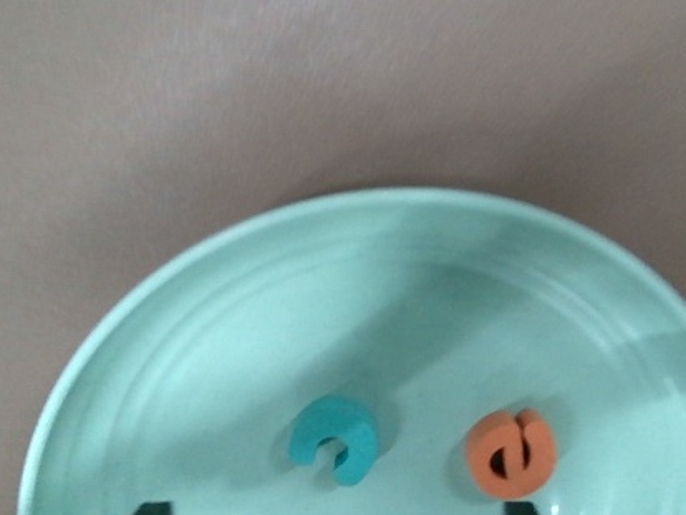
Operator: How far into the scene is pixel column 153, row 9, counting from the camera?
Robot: 16.4 cm
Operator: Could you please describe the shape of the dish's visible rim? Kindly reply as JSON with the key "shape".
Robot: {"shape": "curved, like part of a circle or oval"}
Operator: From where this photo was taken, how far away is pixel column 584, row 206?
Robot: 17.7 cm
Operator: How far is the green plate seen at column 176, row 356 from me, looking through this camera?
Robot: 17.3 cm
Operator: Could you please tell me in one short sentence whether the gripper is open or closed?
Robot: The gripper appears to be open, as its two dark tips are apart at the bottom edge.
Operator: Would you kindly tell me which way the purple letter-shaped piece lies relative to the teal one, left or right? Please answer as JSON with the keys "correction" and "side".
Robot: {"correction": "The letter-shaped piece beside the teal one is orange, not purple.", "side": "right"}
